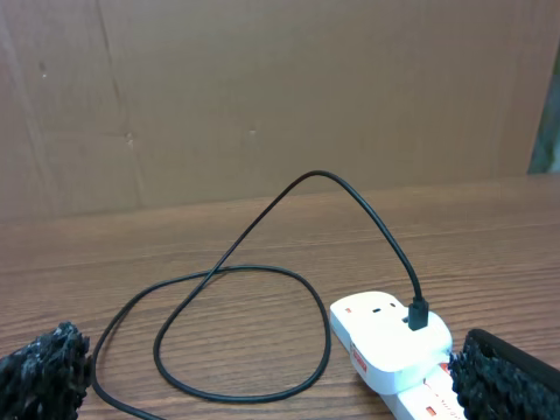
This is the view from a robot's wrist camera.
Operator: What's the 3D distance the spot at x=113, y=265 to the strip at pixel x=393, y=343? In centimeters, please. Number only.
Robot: 36.4
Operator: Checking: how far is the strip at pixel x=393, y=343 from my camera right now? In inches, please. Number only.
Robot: 10.4
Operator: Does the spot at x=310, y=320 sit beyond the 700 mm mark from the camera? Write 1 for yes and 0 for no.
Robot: 0
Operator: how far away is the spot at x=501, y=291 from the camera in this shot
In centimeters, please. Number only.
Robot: 39.4
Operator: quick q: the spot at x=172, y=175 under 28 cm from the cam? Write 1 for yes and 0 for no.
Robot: 0
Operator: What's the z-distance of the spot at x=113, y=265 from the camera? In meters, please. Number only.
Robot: 0.480
